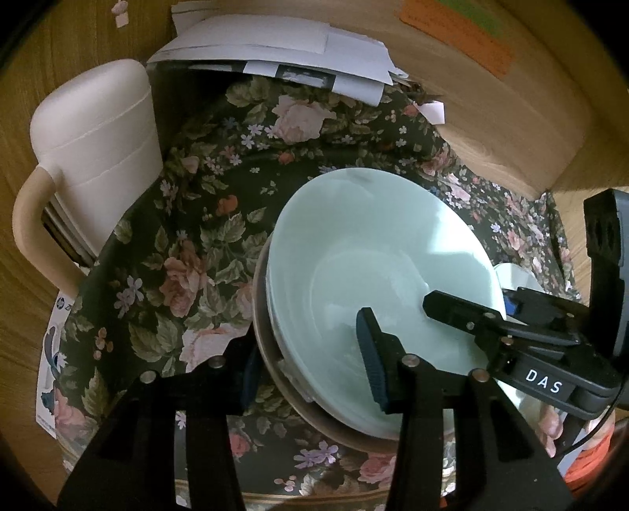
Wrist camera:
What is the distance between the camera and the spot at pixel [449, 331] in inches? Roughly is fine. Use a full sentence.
The photo places the spot at pixel [449, 331] at a depth of 5 inches.
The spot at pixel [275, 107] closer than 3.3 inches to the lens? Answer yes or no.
No.
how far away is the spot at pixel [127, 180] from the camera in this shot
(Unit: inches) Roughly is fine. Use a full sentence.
The spot at pixel [127, 180] has a depth from the camera of 4 inches.
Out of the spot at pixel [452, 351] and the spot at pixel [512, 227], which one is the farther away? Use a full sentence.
Comparing the spot at pixel [452, 351] with the spot at pixel [512, 227], the object at greater depth is the spot at pixel [512, 227].
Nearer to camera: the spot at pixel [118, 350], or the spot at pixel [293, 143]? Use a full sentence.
In the depth comparison of the spot at pixel [118, 350] and the spot at pixel [293, 143], the closer one is the spot at pixel [118, 350].
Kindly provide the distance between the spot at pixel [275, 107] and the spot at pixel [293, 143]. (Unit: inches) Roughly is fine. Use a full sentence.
The direct distance between the spot at pixel [275, 107] and the spot at pixel [293, 143] works out to 2 inches.
